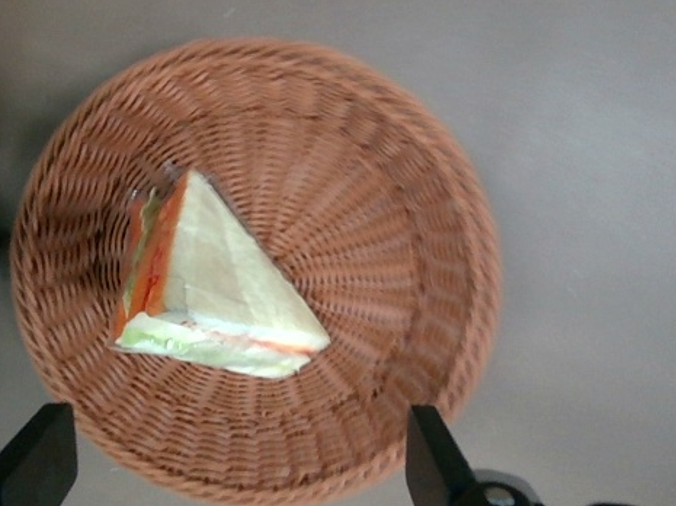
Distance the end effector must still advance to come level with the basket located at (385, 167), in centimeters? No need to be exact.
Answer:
~20 cm
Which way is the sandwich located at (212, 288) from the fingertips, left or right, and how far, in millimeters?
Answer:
26 mm to the left
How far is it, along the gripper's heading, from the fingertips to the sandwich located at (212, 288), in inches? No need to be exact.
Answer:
~5 in
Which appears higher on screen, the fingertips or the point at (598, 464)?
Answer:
The fingertips
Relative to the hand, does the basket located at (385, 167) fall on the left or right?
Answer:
Right
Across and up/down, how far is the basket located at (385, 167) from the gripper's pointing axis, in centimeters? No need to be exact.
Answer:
8 cm to the right; 6 cm up
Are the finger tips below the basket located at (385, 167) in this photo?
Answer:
Yes
